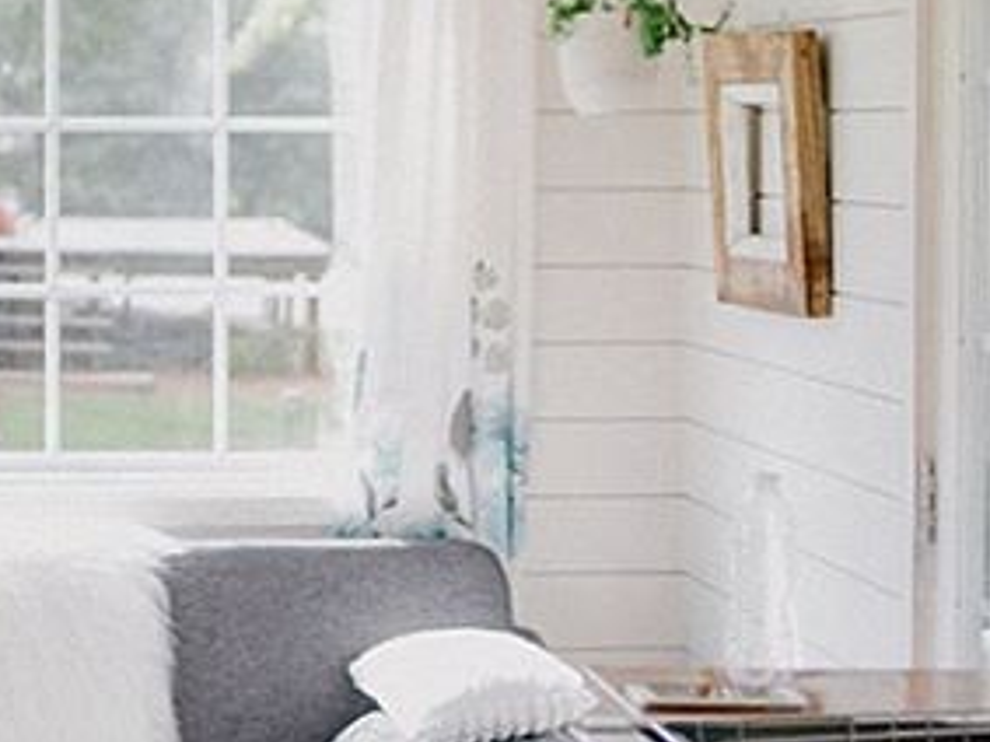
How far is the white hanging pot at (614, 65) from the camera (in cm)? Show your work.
Opposite edges: (553, 65), (664, 65)
Actual size ≈ 18.2 cm
Apparent size = 664 - 553 = 111 px
Focal length ≈ 3100 px
Distance from the camera = focal length * actual size / apparent size = 3100 * 18.2 / 111 = 508.3 cm
